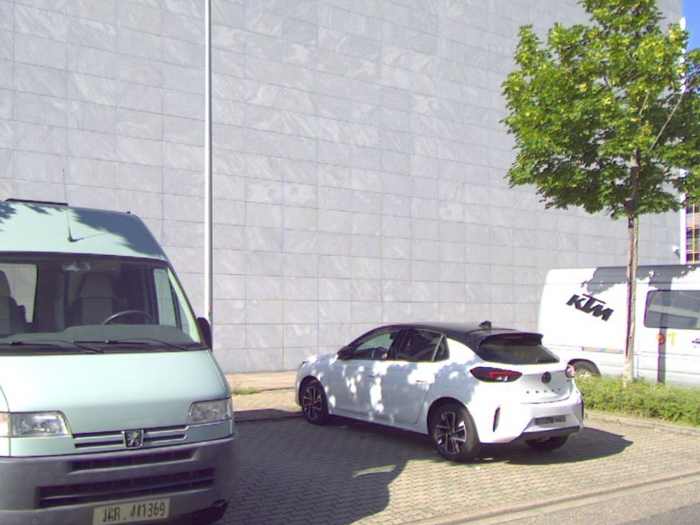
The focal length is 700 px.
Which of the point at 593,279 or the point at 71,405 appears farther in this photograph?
the point at 593,279

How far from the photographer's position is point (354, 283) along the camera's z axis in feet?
65.6

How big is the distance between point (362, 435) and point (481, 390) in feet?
5.98

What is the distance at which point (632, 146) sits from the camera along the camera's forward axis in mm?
12290

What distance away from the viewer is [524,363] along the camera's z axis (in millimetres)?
7946

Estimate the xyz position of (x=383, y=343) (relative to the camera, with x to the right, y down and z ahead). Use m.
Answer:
(0.38, 0.97, 8.82)

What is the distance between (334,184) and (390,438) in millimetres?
11803

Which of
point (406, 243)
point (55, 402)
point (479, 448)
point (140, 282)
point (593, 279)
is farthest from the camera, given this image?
point (406, 243)

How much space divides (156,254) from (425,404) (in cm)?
395

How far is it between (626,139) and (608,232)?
17.4 m

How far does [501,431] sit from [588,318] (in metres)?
7.32

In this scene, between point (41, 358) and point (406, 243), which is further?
point (406, 243)

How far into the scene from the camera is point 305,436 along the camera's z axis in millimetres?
8532

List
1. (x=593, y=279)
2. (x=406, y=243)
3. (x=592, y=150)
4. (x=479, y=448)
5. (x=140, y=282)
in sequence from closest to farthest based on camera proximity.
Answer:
1. (x=140, y=282)
2. (x=479, y=448)
3. (x=592, y=150)
4. (x=593, y=279)
5. (x=406, y=243)

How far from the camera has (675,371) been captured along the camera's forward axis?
13.0 m

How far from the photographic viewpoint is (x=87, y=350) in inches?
171

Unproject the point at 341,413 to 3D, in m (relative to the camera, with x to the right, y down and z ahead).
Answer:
(-0.15, 2.14, 10.41)

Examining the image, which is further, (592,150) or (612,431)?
(592,150)

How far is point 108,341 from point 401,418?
474 cm

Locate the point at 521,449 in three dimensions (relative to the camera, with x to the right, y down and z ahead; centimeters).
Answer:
(191, 206, 835)

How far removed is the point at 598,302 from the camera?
46.7 feet

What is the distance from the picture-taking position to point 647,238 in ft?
98.0

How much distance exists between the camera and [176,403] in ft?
14.3
